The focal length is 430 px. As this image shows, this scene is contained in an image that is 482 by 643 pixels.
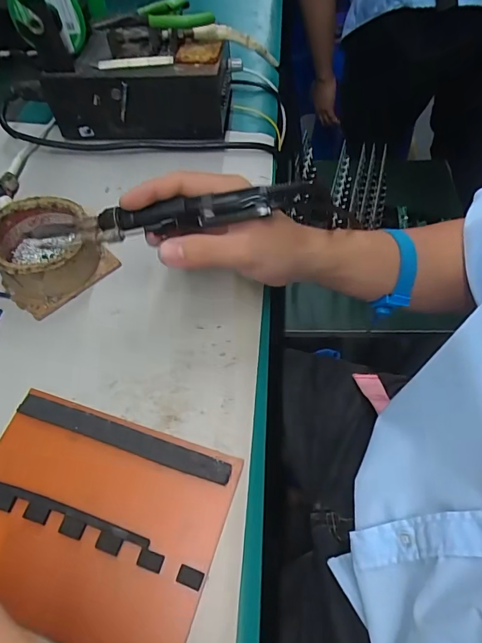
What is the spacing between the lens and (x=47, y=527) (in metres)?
0.28

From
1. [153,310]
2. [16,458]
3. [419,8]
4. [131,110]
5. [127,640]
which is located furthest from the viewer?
[419,8]

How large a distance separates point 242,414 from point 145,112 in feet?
1.04

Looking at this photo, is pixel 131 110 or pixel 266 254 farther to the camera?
pixel 131 110

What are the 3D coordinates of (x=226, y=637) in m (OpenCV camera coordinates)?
(-0.008, 0.186, 0.254)

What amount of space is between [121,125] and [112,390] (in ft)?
0.93

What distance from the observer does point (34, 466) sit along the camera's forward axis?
30.2cm

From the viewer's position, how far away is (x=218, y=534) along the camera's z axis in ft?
0.92

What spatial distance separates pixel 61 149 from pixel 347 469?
0.47 meters

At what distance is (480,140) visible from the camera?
0.83 m

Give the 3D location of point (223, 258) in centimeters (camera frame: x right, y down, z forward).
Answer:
(-1.2, -4.3, 29.8)

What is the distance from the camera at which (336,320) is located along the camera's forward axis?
2.167ft

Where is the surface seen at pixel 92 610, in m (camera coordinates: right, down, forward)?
(-0.089, 0.173, 0.257)

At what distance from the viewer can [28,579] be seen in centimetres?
26.4

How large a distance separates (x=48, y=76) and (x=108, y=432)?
345mm

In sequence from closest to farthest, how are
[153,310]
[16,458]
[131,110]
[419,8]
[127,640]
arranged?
[127,640] → [16,458] → [153,310] → [131,110] → [419,8]

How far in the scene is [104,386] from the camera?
1.094 ft

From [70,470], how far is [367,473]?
25.3 centimetres

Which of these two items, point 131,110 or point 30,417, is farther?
point 131,110

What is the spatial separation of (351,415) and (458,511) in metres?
0.22

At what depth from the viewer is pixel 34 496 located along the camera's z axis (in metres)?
0.29

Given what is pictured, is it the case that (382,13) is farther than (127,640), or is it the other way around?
(382,13)

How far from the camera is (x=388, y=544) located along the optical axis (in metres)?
0.35
